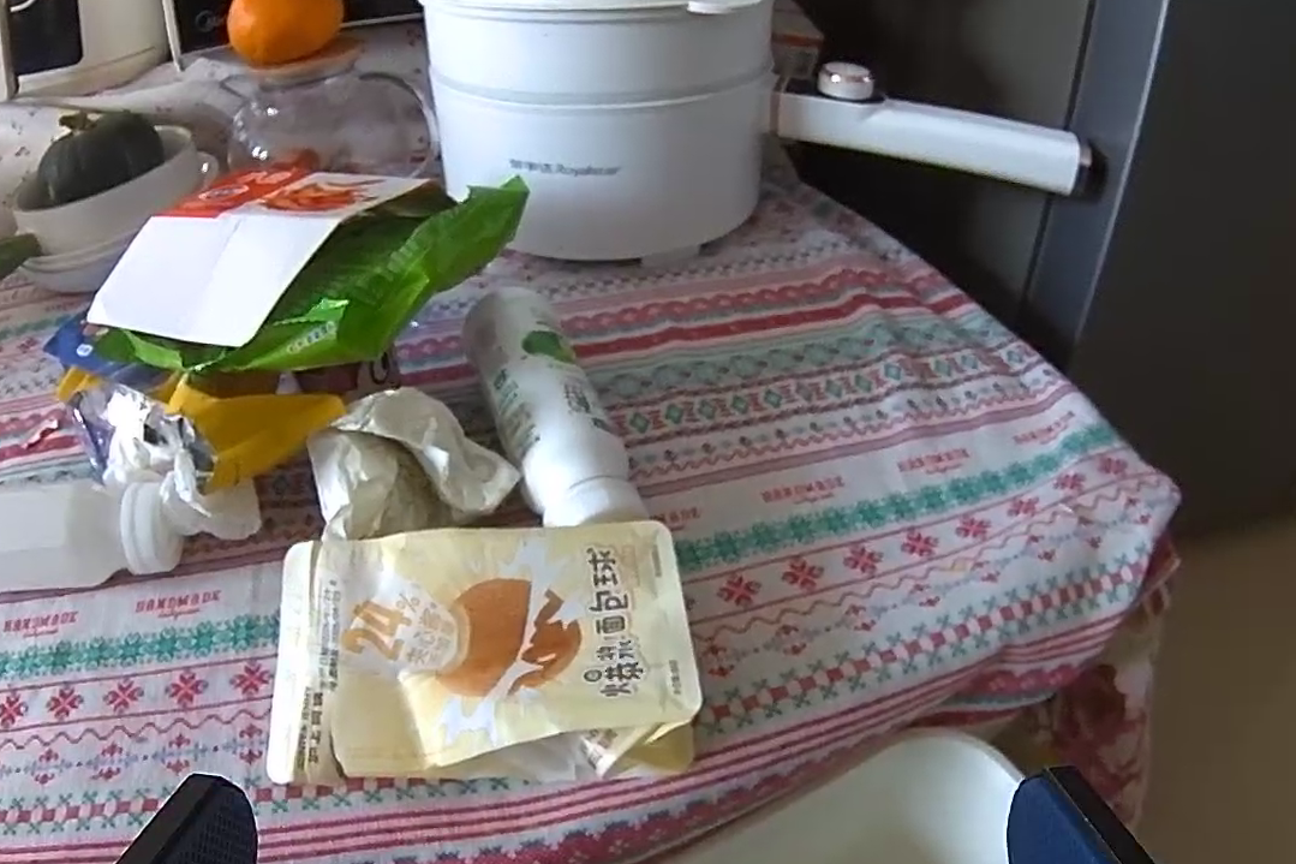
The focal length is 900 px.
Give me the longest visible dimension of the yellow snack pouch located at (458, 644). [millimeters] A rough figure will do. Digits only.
136
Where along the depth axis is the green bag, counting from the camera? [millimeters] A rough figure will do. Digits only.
359
